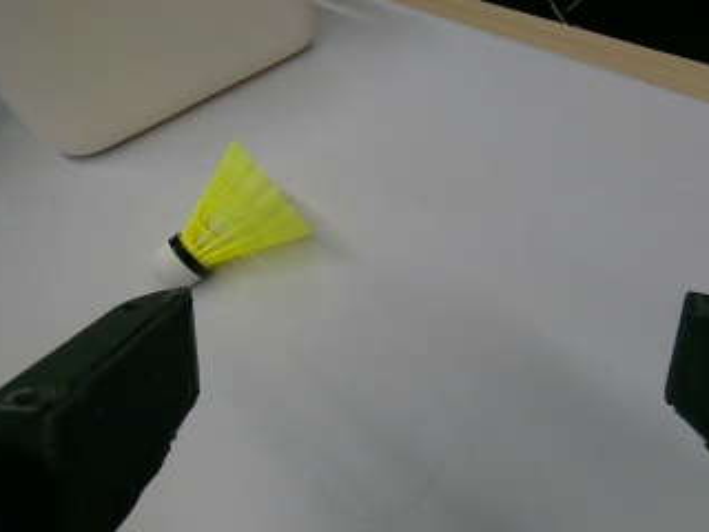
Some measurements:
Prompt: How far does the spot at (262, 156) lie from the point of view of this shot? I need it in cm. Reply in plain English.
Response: That's 34.1cm.

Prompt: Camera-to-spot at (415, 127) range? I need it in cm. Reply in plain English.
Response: Depth: 34.2cm.

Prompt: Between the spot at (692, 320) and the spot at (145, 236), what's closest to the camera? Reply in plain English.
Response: The spot at (692, 320) is closer.

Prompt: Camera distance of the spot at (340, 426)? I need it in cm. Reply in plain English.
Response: Close to 20.7cm.

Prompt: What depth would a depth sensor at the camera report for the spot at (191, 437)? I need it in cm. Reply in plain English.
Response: It's roughly 21.3cm from the lens.

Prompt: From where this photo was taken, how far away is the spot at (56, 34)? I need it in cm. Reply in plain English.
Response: About 29.9cm.

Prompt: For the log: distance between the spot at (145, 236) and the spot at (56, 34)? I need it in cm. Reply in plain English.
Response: It's about 13.2cm.

